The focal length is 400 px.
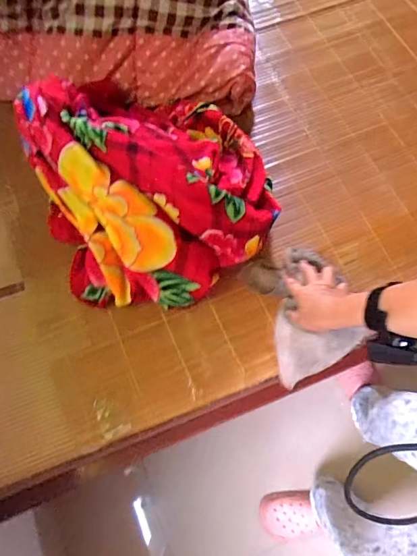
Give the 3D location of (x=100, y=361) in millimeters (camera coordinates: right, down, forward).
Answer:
(-175, 135, 646)

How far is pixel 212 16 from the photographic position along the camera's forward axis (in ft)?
2.481

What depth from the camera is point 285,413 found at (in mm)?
1229

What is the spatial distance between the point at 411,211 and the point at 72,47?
2.300 ft

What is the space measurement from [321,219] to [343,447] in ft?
2.478

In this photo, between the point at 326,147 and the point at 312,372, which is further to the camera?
the point at 326,147

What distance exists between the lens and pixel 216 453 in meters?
1.205

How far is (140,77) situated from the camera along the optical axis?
0.771m

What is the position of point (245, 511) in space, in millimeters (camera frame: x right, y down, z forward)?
(106, 662, 1136)

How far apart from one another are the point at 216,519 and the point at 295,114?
107.1cm

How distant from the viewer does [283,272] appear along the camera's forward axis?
697 mm

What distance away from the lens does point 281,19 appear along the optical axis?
0.924 metres

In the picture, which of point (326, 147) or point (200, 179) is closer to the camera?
point (200, 179)

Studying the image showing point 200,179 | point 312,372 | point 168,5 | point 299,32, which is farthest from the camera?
point 299,32

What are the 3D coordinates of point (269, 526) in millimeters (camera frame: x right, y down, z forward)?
(149, 605, 973)

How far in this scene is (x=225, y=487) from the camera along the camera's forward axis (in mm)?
1166

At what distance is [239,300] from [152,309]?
148 millimetres

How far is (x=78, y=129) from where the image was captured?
0.577 meters

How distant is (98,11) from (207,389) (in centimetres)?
68.1

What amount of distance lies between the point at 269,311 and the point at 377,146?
1.317ft

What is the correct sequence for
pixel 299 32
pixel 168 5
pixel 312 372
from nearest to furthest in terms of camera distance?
pixel 312 372
pixel 168 5
pixel 299 32

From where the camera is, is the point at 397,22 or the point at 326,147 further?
the point at 397,22

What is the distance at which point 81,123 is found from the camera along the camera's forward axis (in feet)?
1.885
